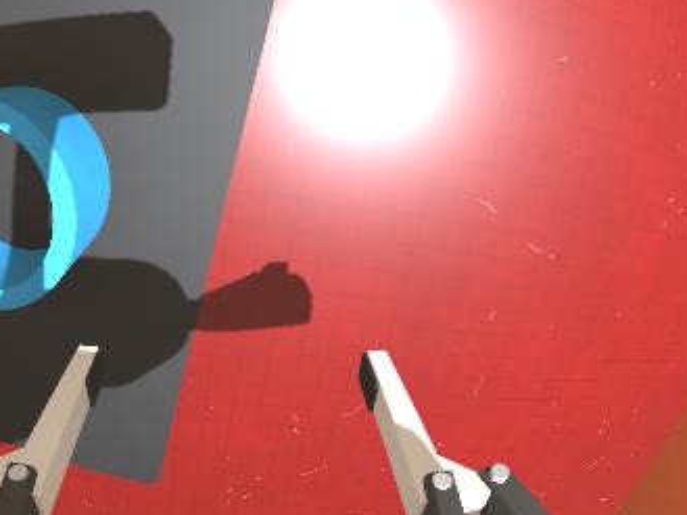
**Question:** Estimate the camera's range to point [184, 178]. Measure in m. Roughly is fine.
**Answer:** About 0.21 metres.

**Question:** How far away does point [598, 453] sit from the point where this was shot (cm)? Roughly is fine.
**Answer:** About 35 centimetres.

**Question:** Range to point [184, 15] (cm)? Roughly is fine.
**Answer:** About 19 centimetres.

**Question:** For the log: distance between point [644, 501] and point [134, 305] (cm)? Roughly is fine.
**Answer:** About 132 centimetres.

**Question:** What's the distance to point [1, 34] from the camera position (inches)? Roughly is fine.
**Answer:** About 7 inches.

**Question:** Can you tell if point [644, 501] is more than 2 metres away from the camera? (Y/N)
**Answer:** N.

